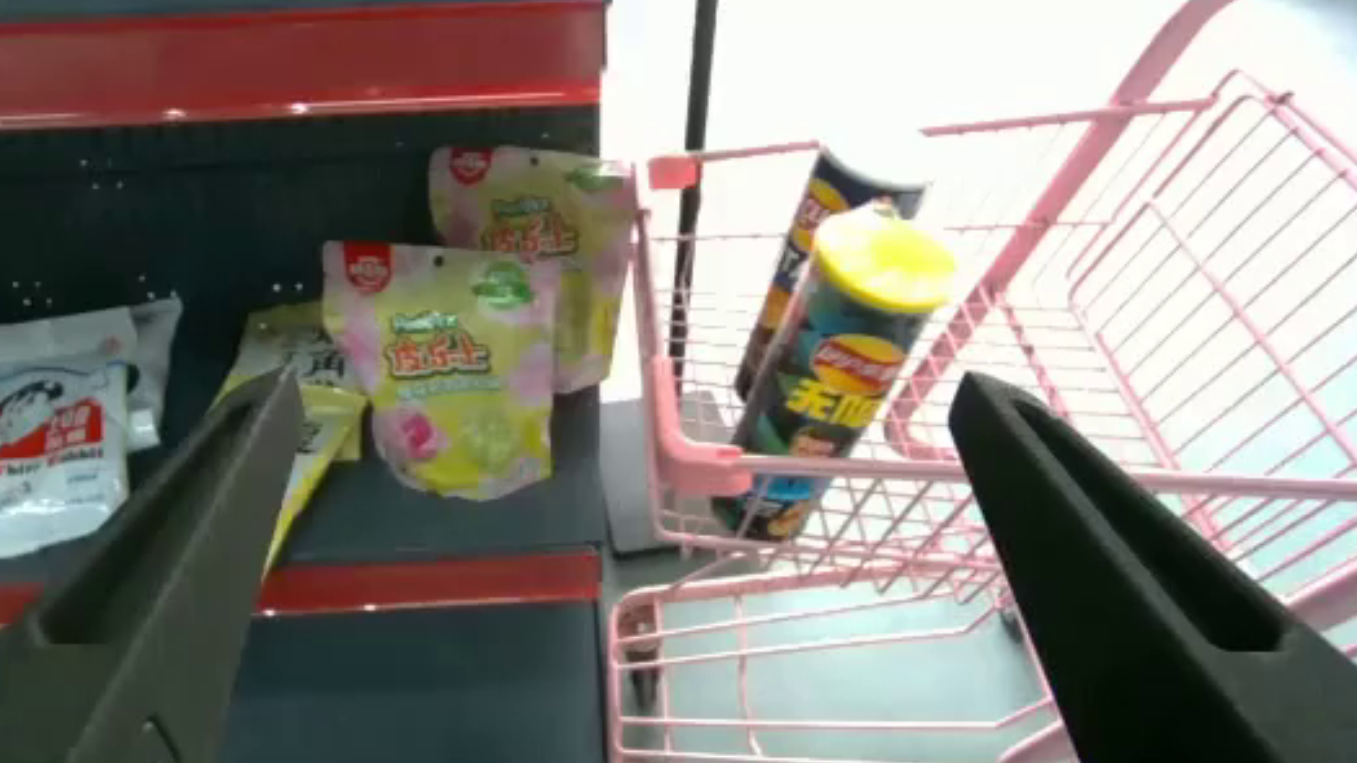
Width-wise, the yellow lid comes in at 0.07 meters.
